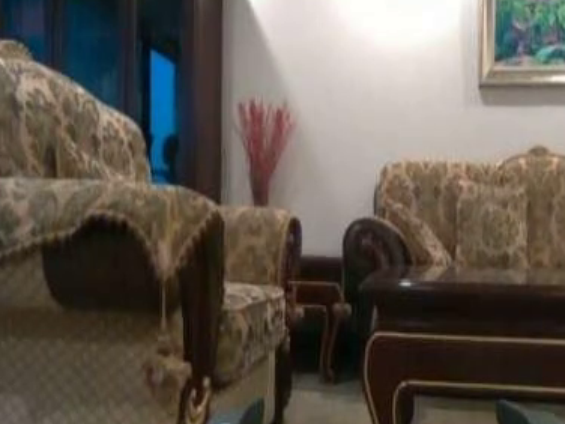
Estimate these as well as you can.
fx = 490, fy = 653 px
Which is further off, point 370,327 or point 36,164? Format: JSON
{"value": "point 36,164"}
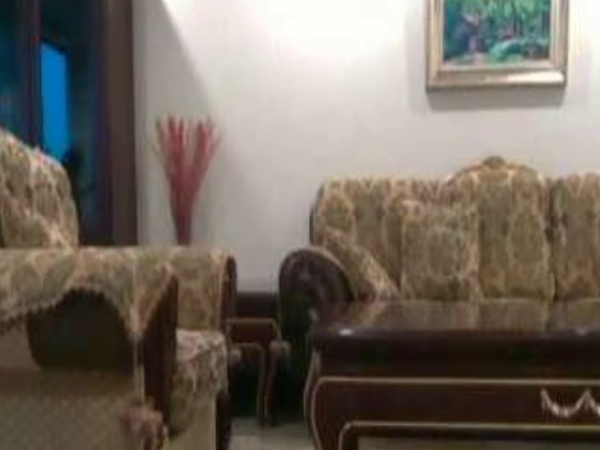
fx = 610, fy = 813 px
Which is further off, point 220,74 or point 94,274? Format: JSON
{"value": "point 220,74"}
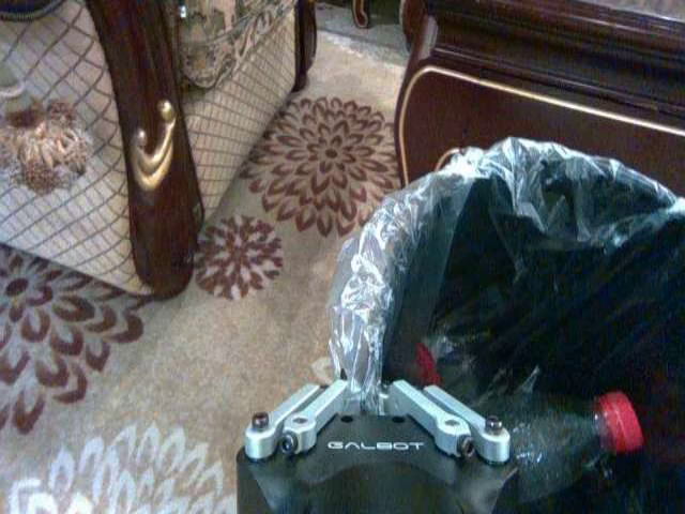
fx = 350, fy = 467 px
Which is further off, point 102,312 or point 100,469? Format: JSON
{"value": "point 102,312"}
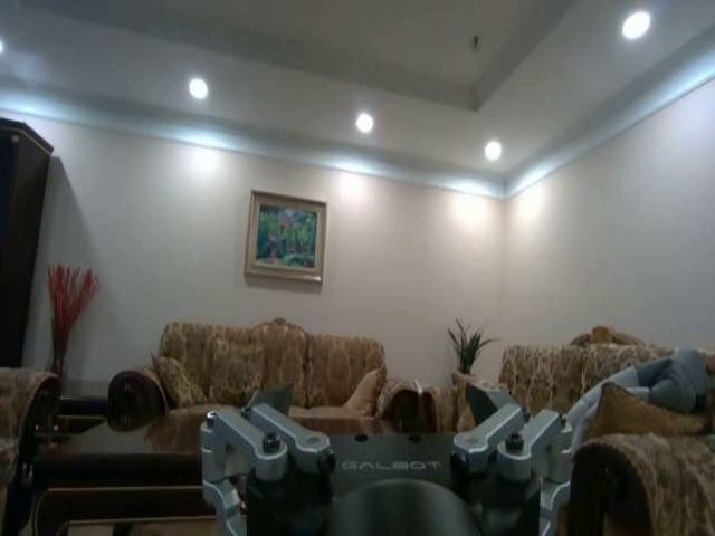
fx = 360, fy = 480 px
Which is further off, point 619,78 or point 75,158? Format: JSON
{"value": "point 75,158"}
